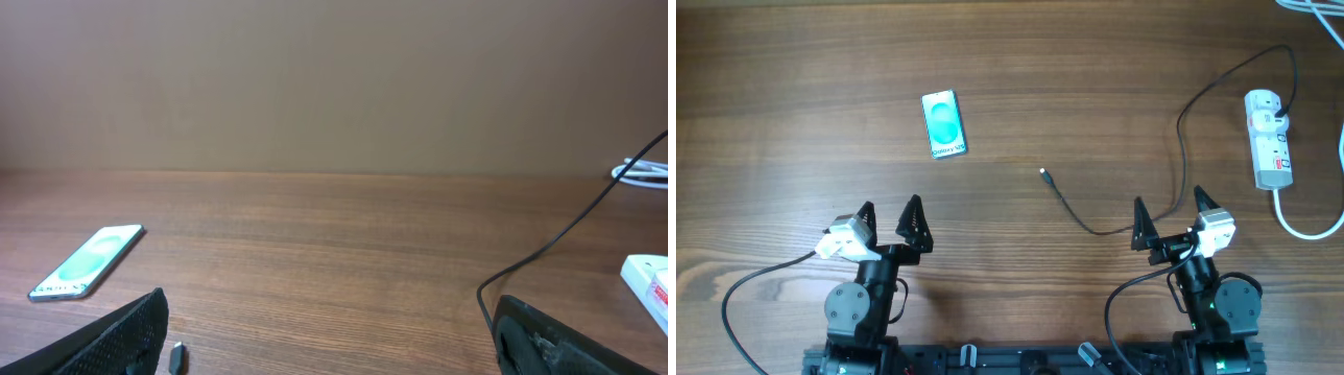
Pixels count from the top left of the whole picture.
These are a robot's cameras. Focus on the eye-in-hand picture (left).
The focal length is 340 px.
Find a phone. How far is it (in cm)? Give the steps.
Position in the image: (86, 262)
Edges: (53, 300), (137, 223)
Size in the image = √((137 − 53)² + (300 − 223)²) = 114 px
True size ≈ 14.2 cm
Distance from the camera = focal length × true size / size in the image = 340 × 14.2 / 114 = 42.4 cm
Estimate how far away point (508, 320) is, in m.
0.087
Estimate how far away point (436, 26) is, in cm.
50.1
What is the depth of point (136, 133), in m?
0.703
